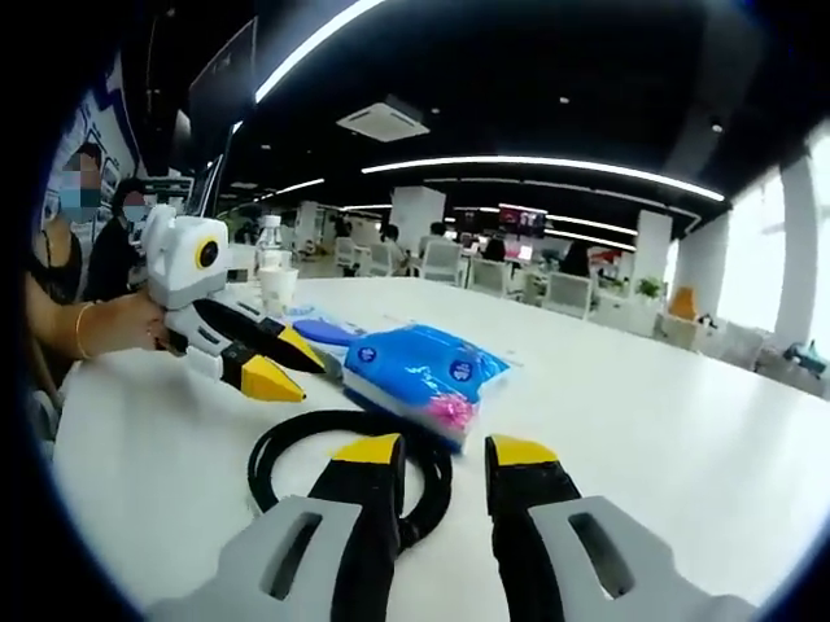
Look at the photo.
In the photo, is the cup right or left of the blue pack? left
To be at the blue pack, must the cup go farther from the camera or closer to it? closer
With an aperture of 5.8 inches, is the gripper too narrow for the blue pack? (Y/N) N
